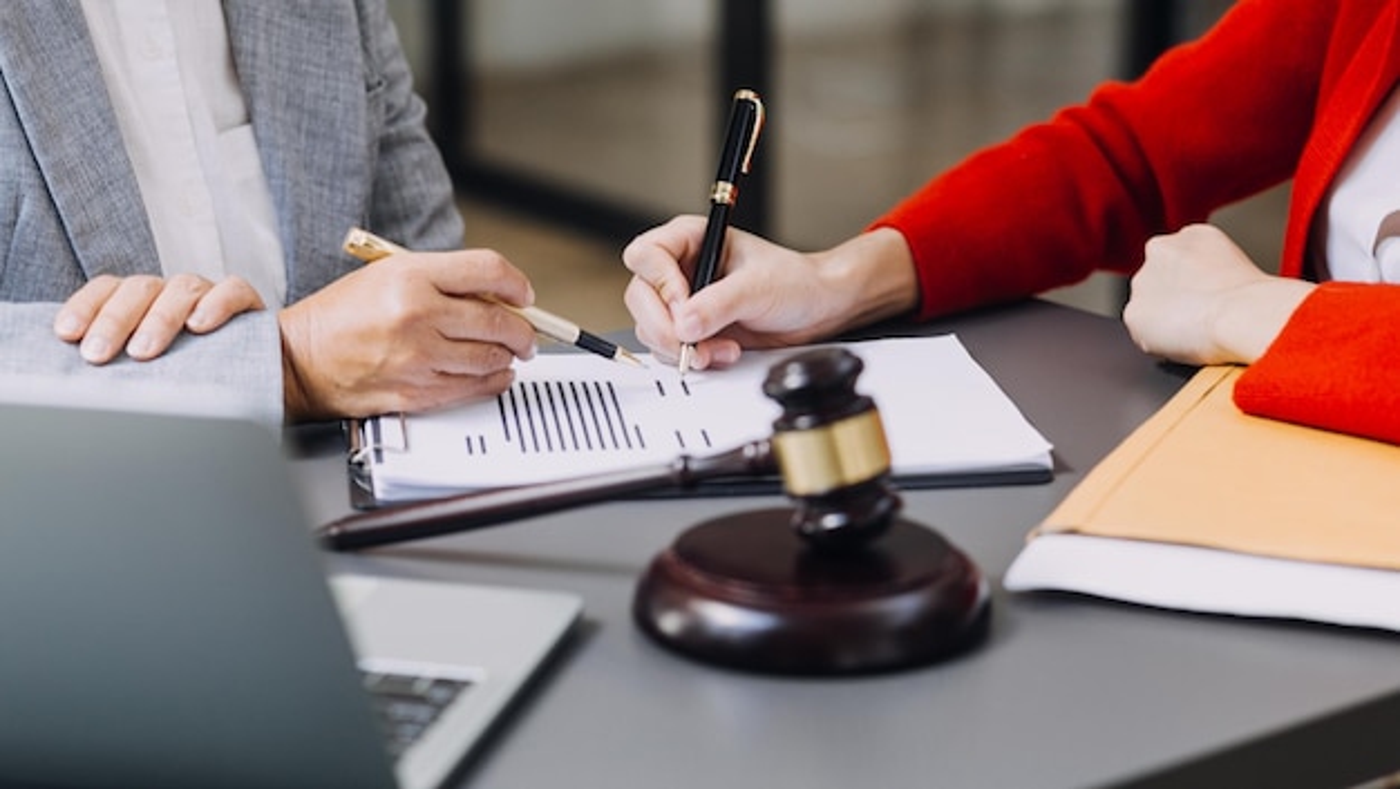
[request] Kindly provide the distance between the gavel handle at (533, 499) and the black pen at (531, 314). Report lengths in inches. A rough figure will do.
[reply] Roughly 9 inches
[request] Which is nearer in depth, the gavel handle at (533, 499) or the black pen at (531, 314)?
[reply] The gavel handle
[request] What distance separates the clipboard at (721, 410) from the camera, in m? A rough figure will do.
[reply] Roughly 1.27 metres
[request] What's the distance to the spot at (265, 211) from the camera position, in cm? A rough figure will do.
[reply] Roughly 165 centimetres
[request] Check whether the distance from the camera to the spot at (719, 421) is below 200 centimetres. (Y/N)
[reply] Y
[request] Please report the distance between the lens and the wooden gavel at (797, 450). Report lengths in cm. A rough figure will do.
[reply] Roughly 101 centimetres
